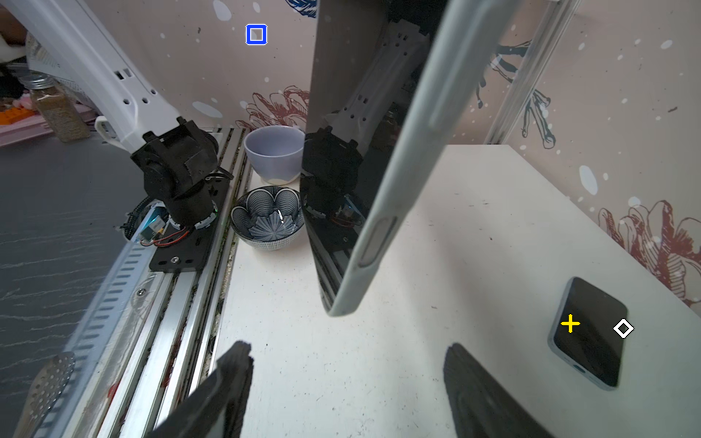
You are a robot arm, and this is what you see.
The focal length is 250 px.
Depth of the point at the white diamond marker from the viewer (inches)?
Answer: 13
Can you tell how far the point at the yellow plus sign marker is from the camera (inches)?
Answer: 13
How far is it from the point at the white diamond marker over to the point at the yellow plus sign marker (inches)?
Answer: 3
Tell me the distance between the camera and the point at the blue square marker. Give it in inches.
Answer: 21
